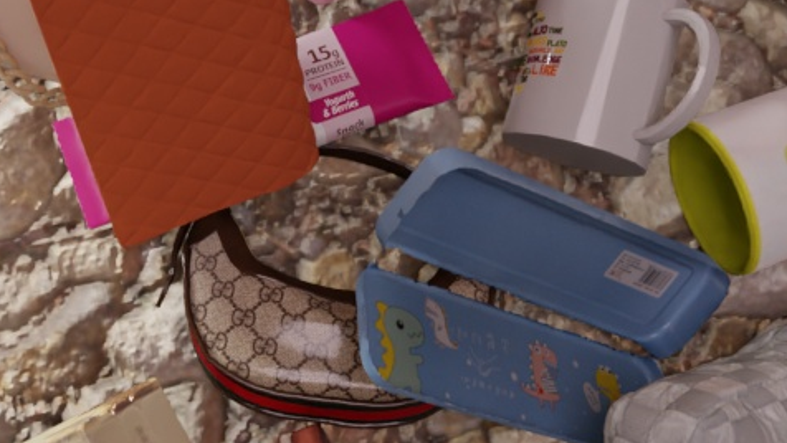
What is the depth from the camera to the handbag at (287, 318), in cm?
76.6
